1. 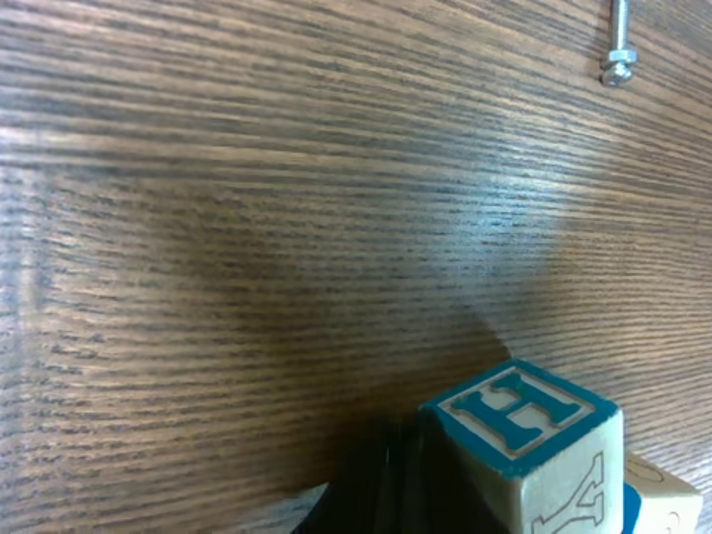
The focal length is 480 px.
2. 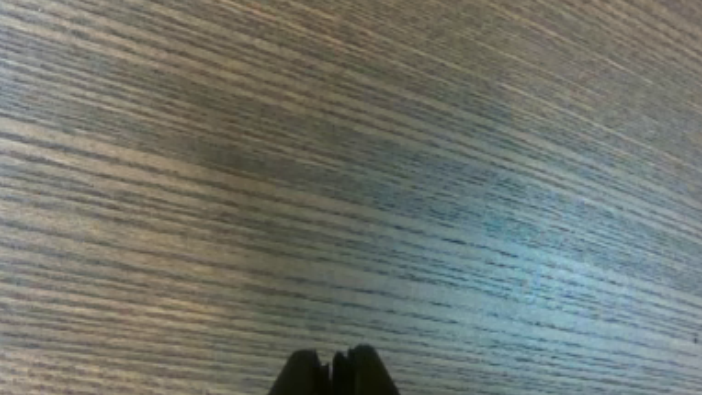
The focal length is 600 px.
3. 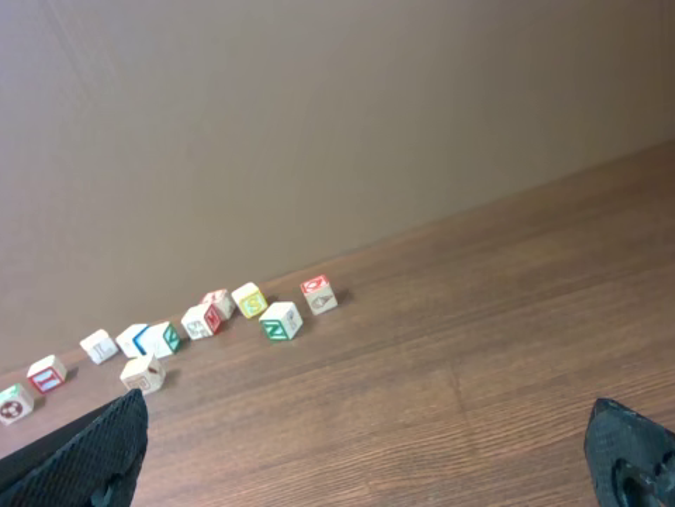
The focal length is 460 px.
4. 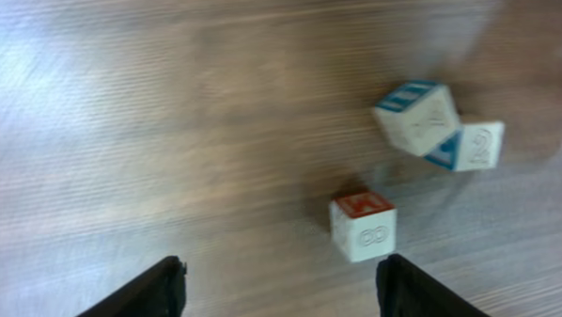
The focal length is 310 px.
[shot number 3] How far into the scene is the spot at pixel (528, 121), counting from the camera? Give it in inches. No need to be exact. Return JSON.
{"answer_in": 23}

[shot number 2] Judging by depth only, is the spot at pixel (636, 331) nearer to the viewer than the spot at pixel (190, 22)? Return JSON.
{"answer": false}

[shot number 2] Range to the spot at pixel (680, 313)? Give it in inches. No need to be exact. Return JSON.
{"answer_in": 7}

